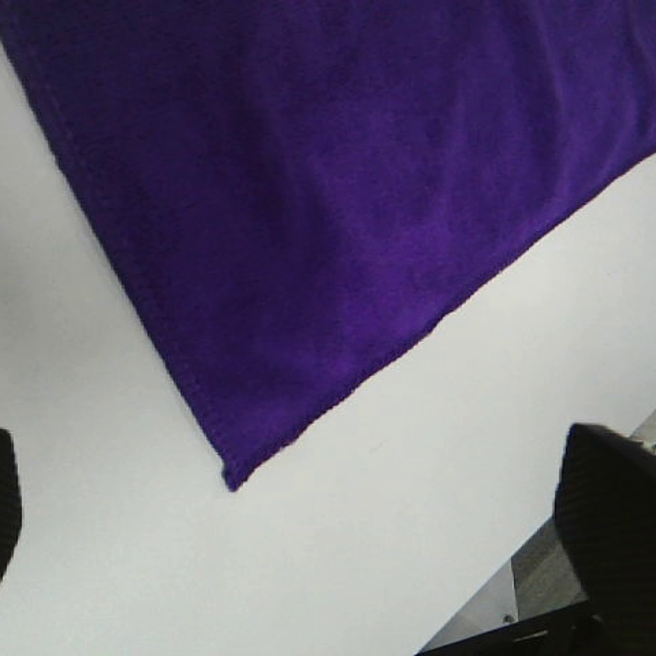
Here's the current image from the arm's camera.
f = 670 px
Gripper-to-whole towel located at column 302, row 176 alignment offset, please. Right: 0.4 cm, up: 3.9 cm.
How much further along its pointing direction must the tool tip go to reach the level of the whole towel located at column 302, row 176? 7.6 cm.
